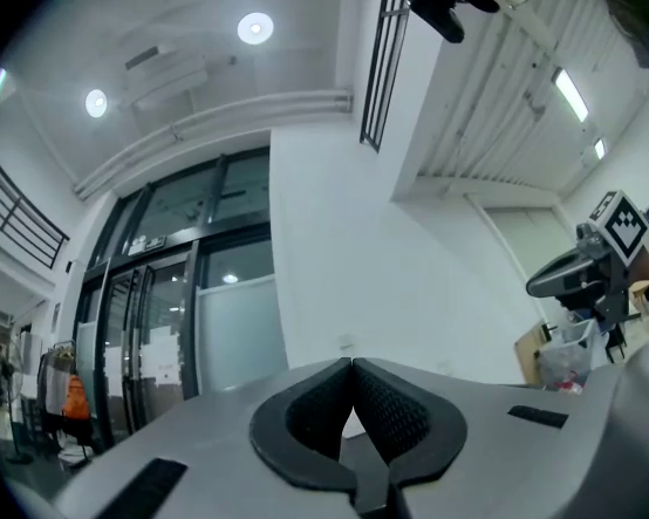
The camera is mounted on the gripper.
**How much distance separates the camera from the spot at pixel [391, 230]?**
~1.470m

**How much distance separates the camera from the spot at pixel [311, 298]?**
~1.159m

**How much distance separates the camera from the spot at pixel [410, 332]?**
~1.035m

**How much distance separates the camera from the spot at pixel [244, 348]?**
~1.288m

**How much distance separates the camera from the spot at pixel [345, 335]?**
~1.036m

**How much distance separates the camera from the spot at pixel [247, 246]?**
~1.889m

